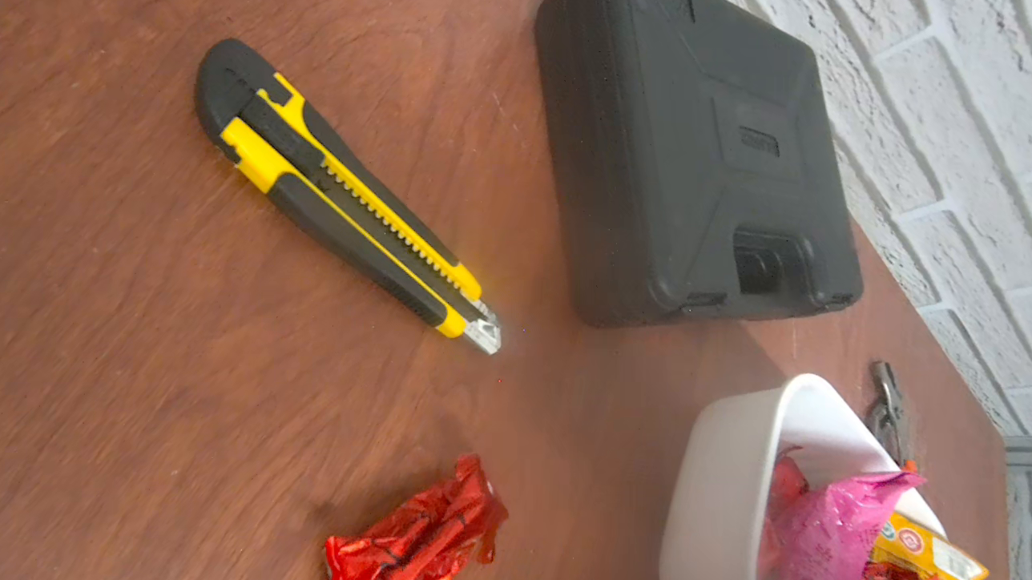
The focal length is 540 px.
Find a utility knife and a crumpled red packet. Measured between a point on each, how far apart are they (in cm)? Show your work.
Utility knife: at (342, 193), depth ≈ 22.5 cm
Crumpled red packet: at (409, 565), depth ≈ 20.5 cm
Gap in the image plane ≈ 14.0 cm
Depth gap = 22.5 - 20.5 = 2.0 cm
Straight-line distance = √(gap in the image plane² + depth gap²) = √(14.0² + 2.0²) = 14.1 cm
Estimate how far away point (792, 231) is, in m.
0.336
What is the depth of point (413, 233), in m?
0.241
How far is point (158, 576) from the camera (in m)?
0.181
